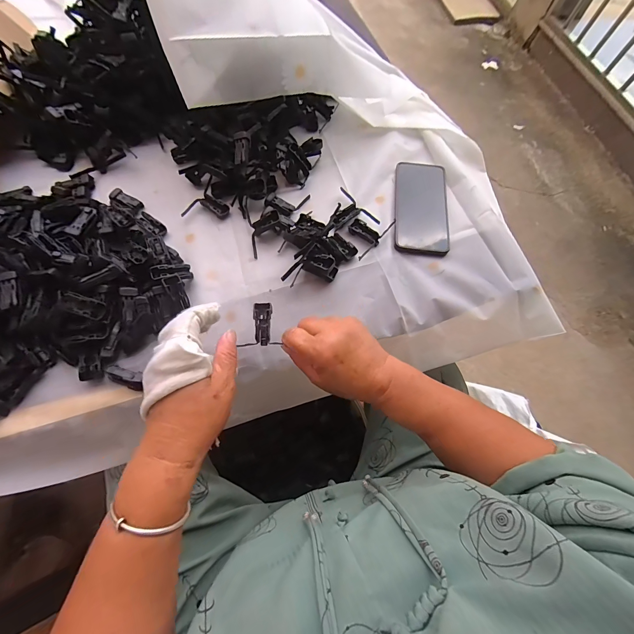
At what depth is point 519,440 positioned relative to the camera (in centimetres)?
30.2

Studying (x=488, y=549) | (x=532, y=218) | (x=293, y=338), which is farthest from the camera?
(x=532, y=218)

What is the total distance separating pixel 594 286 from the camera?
107.5cm

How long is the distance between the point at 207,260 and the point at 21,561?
75.1 cm

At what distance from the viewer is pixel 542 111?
143.6 centimetres

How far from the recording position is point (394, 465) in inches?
16.75

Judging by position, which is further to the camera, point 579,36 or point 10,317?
point 579,36

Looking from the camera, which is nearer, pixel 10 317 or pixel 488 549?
pixel 488 549

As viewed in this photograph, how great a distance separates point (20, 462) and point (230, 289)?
0.961ft

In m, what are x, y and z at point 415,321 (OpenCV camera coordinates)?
(0.127, 0.005, 0.398)

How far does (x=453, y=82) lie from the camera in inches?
59.38

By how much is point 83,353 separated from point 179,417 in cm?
18.9

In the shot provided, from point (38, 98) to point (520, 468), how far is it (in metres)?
0.744

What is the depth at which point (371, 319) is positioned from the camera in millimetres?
394

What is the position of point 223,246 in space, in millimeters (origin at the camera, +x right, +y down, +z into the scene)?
(-130, -99, 428)

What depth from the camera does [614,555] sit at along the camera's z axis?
0.606ft

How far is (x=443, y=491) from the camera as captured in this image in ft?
0.824

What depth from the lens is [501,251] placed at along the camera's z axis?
0.431 metres

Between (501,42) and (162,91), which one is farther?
(501,42)

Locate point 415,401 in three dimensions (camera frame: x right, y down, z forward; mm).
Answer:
(96, 82, 299)

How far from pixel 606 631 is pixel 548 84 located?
2.176m

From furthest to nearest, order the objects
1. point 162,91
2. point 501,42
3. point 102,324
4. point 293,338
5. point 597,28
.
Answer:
1. point 501,42
2. point 597,28
3. point 162,91
4. point 102,324
5. point 293,338

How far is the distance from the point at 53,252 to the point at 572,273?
1408 millimetres
